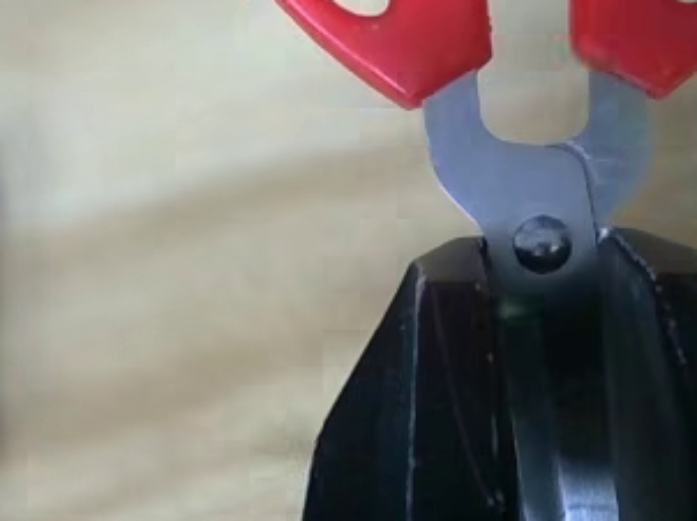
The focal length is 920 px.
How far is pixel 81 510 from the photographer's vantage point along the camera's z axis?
0.643ft

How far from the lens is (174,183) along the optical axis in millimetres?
223

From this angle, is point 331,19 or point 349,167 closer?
point 331,19

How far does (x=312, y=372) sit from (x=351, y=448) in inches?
4.75

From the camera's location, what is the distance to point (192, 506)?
0.19m

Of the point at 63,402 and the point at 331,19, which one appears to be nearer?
the point at 331,19

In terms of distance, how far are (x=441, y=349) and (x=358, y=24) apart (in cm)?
3.9

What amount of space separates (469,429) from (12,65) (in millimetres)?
219

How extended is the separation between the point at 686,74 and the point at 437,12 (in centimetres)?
2.8

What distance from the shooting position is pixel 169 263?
21.4 centimetres

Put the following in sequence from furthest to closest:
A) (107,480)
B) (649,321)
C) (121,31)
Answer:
(121,31) > (107,480) > (649,321)

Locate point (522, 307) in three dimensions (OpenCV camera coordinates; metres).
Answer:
(0.018, 0.005, 0.096)

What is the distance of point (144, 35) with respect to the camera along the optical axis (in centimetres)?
24.6

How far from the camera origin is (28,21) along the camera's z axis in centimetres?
26.0

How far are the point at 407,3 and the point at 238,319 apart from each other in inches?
4.69

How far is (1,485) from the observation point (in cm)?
20.3

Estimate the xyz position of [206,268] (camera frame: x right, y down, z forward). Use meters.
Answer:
(-0.031, 0.002, 0.211)

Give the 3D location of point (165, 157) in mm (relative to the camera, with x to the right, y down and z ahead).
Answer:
(-44, -25, 227)

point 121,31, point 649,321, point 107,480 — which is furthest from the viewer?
point 121,31

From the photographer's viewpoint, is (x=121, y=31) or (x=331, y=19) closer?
(x=331, y=19)

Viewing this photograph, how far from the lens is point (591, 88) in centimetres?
9.5

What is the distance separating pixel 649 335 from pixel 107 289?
15.9 cm

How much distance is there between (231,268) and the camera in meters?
0.21
